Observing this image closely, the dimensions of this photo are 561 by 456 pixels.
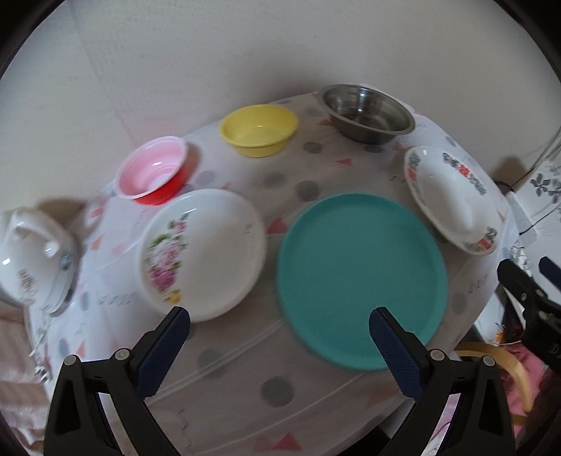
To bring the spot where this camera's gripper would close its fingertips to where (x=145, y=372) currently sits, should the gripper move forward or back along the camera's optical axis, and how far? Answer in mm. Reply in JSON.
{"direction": "back", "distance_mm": 73}

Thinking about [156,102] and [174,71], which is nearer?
[174,71]

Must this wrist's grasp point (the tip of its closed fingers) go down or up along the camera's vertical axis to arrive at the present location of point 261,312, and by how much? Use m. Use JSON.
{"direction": "down", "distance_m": 0.037}

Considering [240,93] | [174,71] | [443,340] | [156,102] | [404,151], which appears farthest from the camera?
[240,93]

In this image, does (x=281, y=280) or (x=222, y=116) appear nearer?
(x=281, y=280)

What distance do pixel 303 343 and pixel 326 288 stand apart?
0.063 metres

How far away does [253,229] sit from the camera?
0.801 feet

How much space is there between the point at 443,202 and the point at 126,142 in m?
0.556

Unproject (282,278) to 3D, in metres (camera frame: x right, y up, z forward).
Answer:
(0.005, -0.037, 0.224)

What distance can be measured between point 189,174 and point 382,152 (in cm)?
31.5

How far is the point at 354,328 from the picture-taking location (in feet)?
0.668

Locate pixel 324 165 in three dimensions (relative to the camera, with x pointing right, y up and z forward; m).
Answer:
(0.069, 0.115, 0.297)

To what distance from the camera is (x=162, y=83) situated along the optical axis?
24.4 cm

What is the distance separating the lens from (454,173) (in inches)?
11.33

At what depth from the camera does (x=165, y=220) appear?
25.9 cm

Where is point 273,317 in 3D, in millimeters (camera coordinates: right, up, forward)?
(-4, -77, 214)

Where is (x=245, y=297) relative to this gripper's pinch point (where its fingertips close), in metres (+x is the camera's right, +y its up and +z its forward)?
(-0.034, -0.023, 0.092)

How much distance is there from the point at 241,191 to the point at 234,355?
20.2cm

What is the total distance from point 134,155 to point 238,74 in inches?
9.58

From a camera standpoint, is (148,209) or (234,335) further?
(148,209)

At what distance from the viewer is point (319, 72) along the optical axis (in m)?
0.395

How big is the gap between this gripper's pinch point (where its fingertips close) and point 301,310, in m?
0.092

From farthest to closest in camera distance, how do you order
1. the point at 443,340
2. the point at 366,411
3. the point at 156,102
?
1. the point at 156,102
2. the point at 443,340
3. the point at 366,411

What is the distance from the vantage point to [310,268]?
0.232m

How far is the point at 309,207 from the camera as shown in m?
0.256

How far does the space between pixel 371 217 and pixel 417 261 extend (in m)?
0.084

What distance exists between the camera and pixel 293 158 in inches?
12.01
